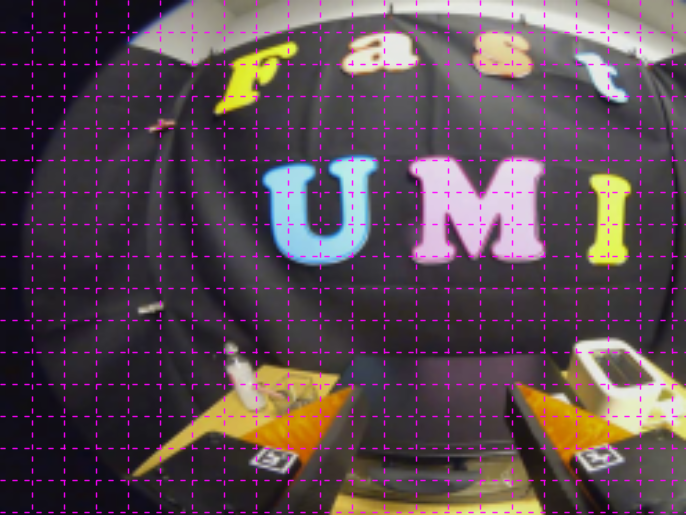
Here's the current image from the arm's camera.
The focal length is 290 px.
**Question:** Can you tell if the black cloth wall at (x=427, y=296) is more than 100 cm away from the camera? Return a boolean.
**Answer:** False

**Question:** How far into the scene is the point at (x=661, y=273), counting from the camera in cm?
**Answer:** 50.2 cm

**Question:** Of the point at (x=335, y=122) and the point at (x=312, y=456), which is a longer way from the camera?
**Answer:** The point at (x=335, y=122)

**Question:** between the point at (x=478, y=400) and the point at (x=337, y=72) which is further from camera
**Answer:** The point at (x=337, y=72)

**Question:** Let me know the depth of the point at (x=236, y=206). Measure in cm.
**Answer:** 84.6 cm

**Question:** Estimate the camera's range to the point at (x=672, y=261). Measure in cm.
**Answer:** 48.2 cm

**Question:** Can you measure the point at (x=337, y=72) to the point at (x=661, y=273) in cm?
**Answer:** 133.5 cm

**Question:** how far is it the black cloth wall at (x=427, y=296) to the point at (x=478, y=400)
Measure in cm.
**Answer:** 47.4 cm

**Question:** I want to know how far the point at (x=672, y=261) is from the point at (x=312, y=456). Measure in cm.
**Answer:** 118.3 cm

